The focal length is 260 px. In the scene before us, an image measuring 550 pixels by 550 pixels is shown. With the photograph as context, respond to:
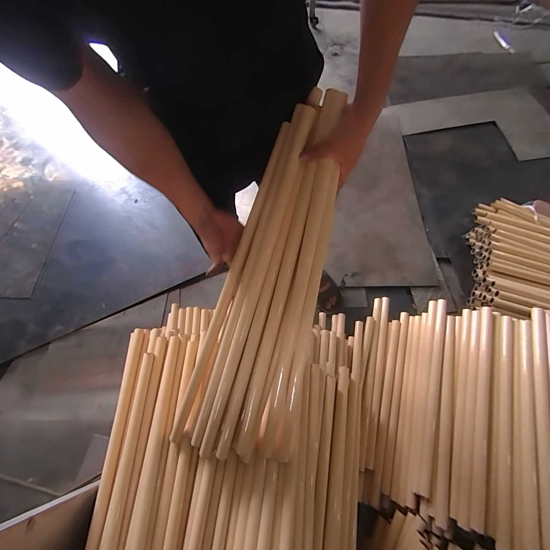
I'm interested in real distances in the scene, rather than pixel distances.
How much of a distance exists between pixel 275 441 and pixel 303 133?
0.65 m

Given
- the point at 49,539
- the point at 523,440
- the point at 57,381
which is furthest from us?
the point at 57,381

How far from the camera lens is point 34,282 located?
1.13 m

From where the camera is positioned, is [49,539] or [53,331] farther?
[53,331]

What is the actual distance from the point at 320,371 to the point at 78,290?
3.350 feet

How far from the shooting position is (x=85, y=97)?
0.37 m

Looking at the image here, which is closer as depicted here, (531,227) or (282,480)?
(282,480)

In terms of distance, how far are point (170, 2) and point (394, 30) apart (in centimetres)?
39.4

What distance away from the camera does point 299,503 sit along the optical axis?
2.013 feet

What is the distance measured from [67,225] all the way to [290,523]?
56.69 inches

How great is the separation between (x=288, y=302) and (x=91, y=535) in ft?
2.27

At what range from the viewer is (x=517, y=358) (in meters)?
0.76

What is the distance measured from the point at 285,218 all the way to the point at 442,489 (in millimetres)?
841

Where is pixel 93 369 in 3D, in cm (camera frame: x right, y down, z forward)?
(-69.0, 36.0, 100.0)

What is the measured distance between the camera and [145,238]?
46.35 inches

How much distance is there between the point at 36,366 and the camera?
3.316 ft

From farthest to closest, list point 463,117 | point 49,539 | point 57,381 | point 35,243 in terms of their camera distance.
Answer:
point 463,117, point 35,243, point 57,381, point 49,539

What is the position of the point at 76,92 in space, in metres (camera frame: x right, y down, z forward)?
(-0.272, -0.250, 0.360)

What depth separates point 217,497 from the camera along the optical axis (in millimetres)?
617

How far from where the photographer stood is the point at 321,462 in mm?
677

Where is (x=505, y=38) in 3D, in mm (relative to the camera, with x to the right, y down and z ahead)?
(1586, -1630, 1808)

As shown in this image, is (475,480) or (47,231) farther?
(47,231)

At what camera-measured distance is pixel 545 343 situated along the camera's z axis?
0.74 metres
